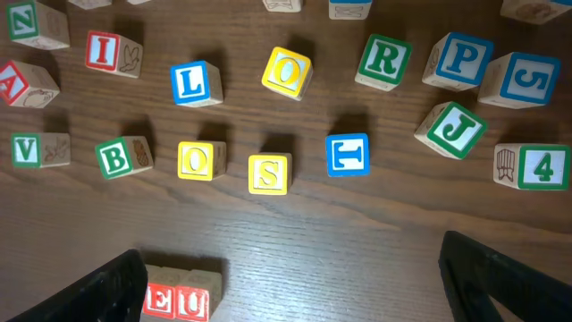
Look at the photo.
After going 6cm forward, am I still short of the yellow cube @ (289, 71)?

Yes.

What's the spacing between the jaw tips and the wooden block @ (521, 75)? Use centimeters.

Approximately 20cm.

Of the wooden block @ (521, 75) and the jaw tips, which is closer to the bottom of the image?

The jaw tips.

